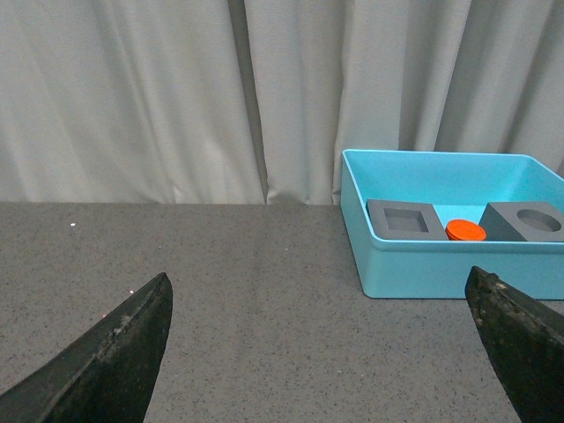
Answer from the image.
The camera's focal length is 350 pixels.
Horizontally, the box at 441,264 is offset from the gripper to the right.
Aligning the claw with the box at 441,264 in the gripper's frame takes 17.5 cm to the right and 18.3 cm down.
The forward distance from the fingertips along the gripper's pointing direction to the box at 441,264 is 24.3 cm.
